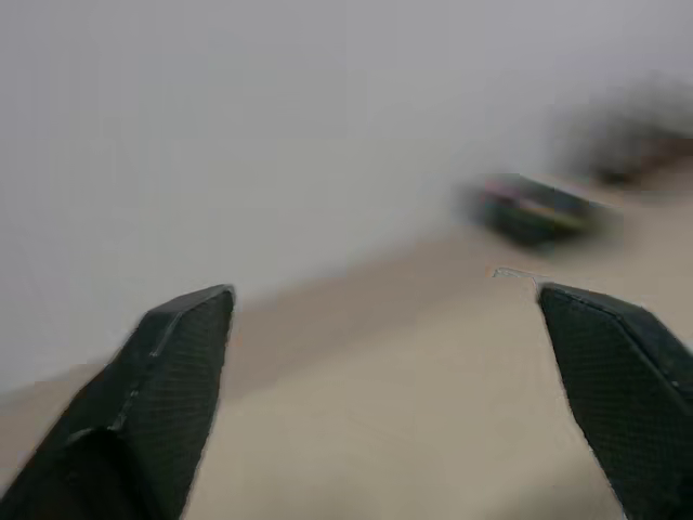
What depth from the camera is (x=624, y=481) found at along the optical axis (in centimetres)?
7.1

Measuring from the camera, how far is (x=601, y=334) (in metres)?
0.076

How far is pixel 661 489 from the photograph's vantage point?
0.062 meters

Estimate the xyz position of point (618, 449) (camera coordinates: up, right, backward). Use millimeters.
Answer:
(-32, 46, -72)

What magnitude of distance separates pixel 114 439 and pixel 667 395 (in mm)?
77

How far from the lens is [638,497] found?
0.221ft

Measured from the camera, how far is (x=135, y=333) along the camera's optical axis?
0.071 metres

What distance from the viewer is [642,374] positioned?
6.5 cm

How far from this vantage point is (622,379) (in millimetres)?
70

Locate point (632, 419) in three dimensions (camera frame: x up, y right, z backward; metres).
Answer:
(-0.026, 0.046, -0.068)

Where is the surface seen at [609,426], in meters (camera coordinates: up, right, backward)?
(-0.029, 0.046, -0.075)

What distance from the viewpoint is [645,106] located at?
2.784ft

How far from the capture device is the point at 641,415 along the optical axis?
66 mm
